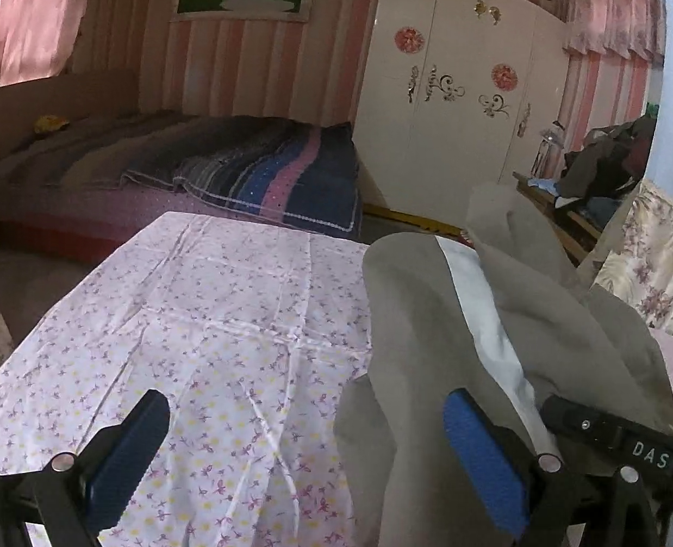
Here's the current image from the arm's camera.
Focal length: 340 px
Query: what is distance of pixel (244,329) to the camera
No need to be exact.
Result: 0.24 m
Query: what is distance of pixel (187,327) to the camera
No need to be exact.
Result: 0.23 m
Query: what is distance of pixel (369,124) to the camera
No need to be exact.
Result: 2.27 m
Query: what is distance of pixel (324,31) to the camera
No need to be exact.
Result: 2.36 m
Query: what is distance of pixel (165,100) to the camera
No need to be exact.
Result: 2.65 m
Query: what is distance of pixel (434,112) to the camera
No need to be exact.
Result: 2.18 m
